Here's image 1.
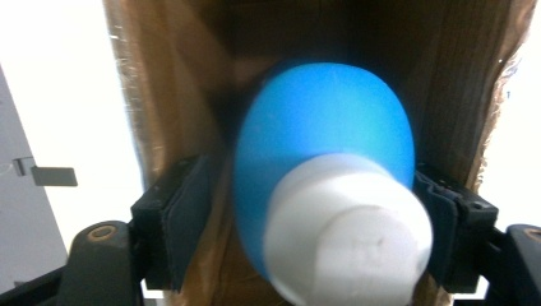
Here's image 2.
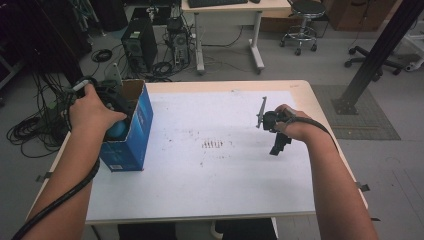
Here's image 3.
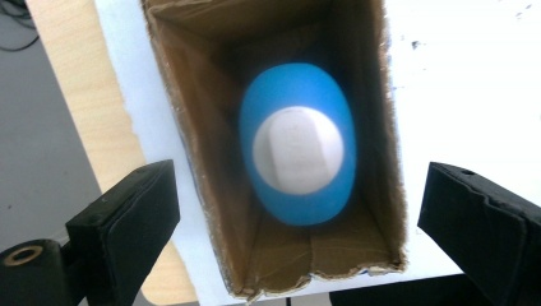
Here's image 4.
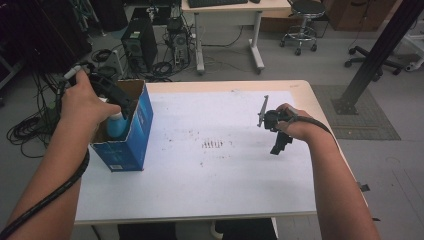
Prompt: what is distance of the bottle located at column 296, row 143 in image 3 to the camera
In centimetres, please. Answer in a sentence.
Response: The camera sees the bottle located at column 296, row 143 in image 3 at a depth of 9.4 centimeters.

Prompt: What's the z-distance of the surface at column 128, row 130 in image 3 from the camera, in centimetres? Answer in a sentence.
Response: Along the camera's viewing axis, the surface at column 128, row 130 in image 3 is 32.7 centimeters out.

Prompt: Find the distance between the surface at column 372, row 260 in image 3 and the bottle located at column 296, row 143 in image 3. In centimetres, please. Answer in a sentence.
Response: The 3D distance between the surface at column 372, row 260 in image 3 and the bottle located at column 296, row 143 in image 3 comes to 9.4 centimeters.

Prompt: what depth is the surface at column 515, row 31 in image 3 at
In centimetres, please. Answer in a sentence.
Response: The surface at column 515, row 31 in image 3 appears at a camera distance of 25.1 centimeters.

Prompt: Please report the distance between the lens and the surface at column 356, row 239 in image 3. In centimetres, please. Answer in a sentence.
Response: In camera coordinates, the surface at column 356, row 239 in image 3 has a depth of 16.8 centimeters.

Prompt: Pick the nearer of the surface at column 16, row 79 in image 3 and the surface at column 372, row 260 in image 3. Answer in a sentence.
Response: The surface at column 16, row 79 in image 3 and the surface at column 372, row 260 in image 3 differ in depth, and the closer of them is the surface at column 372, row 260 in image 3.

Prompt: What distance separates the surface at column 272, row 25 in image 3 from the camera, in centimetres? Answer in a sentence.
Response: The range from the camera to the surface at column 272, row 25 in image 3 is 21.9 centimeters.

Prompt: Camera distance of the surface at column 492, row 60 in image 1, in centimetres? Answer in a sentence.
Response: The photo places the surface at column 492, row 60 in image 1 at a depth of 7.1 centimeters.

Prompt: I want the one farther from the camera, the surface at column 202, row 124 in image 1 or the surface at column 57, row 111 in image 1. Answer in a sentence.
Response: Checking the surface at column 202, row 124 in image 1 against the surface at column 57, row 111 in image 1, the farther from the camera turns out to be the surface at column 57, row 111 in image 1.

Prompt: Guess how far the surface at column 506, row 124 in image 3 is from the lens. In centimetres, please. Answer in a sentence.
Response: The surface at column 506, row 124 in image 3 sits 27.0 centimeters from the camera.

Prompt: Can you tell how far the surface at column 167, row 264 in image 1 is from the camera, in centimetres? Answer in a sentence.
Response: From the lens, the surface at column 167, row 264 in image 1 is about 6.7 centimeters away.

